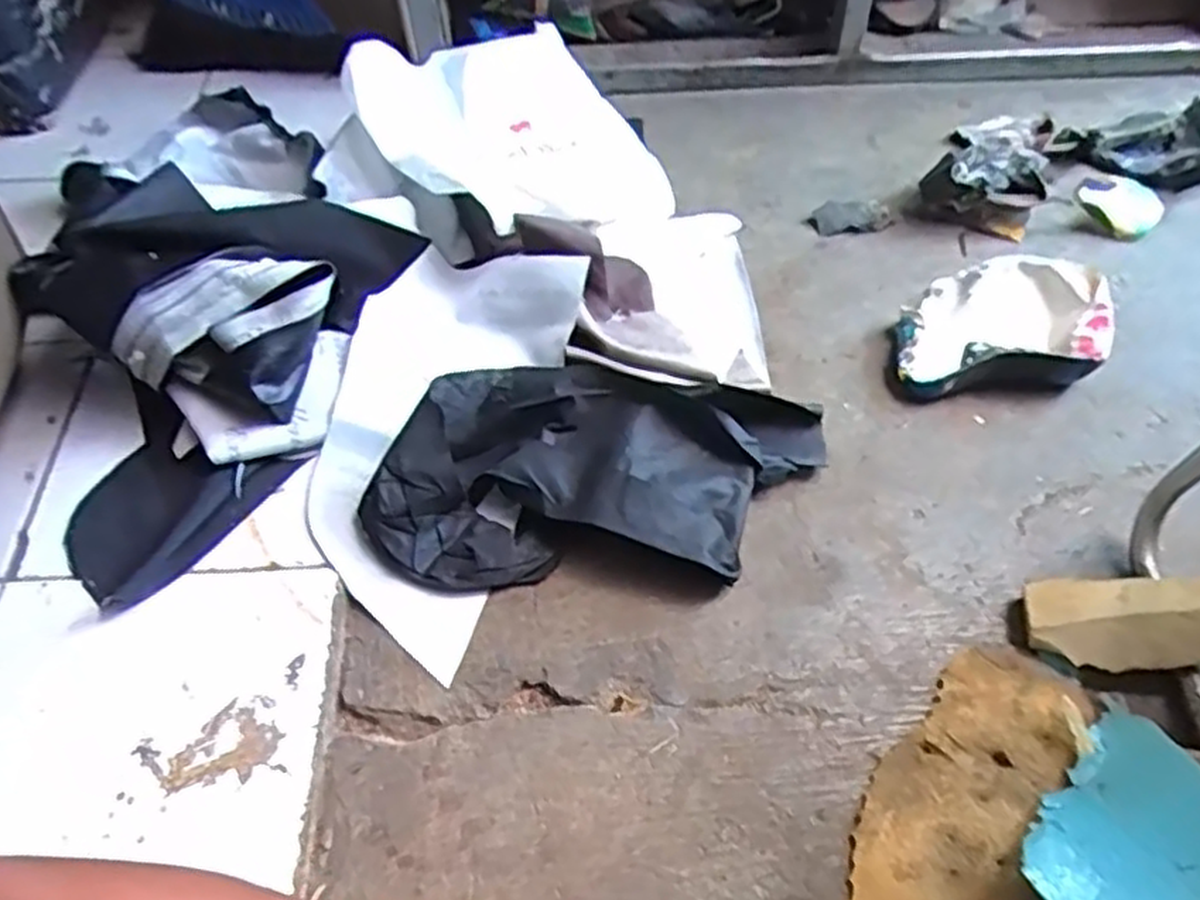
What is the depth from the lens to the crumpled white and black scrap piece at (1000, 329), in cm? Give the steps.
Edges: (887, 334), (1115, 312)
Physical size across the line of sight ≈ 24.1 cm
Apparent size = √((1115 − 887)² + (334 − 312)²) = 229 px
Focal length ≈ 820 px
Depth = focal length × physical size ÷ apparent size = 820 × 24.1 ÷ 229 = 86.3 cm
